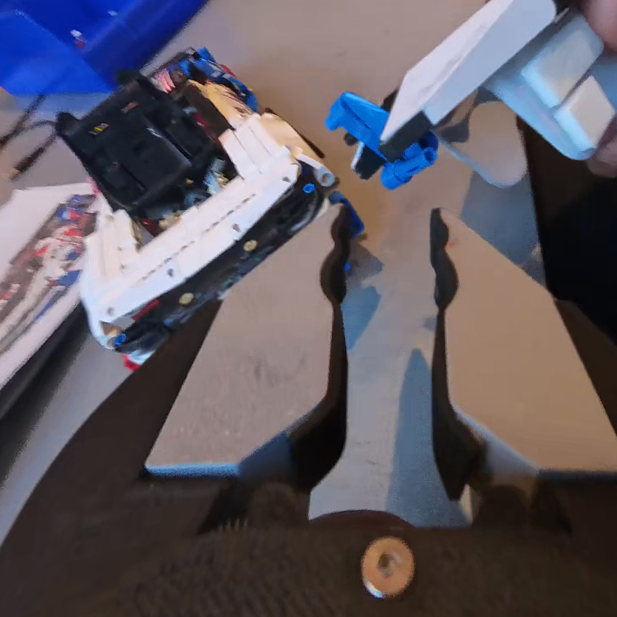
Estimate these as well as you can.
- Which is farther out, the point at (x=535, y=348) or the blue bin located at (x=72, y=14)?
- the blue bin located at (x=72, y=14)
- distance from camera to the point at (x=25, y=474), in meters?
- 0.28 meters
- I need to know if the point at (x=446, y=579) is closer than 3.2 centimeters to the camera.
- no
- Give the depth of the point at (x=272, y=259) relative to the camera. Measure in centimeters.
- 11 centimeters
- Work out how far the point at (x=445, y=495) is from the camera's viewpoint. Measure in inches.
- 6 inches
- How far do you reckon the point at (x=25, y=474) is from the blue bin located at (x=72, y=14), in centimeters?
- 72 centimeters
